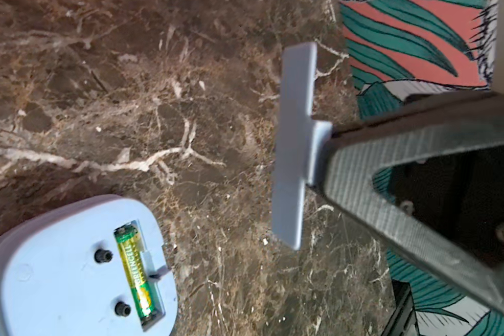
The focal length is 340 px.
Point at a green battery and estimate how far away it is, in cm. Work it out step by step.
Position in the image: (127, 235)
Edges: (124, 225), (152, 321)
Apparent size = sqrt((152 - 124)^2 + (321 - 225)^2) = 100 px
Actual size ≈ 5.6 cm
Depth = focal length * actual size / apparent size = 340 * 5.6 / 100 = 19.0 cm
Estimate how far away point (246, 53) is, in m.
0.361
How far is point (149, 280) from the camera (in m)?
0.205
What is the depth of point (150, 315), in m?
0.201
